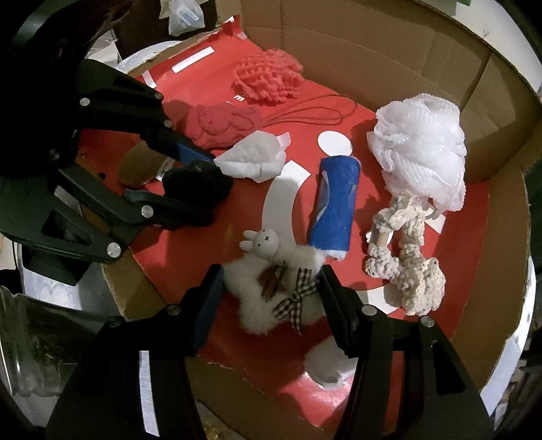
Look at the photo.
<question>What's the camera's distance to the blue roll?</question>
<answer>0.12 m.</answer>
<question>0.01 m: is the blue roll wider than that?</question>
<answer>Yes.</answer>
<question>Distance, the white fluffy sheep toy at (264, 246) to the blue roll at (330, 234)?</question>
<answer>0.04 m.</answer>
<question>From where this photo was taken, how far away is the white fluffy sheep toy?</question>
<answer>0.11 m.</answer>
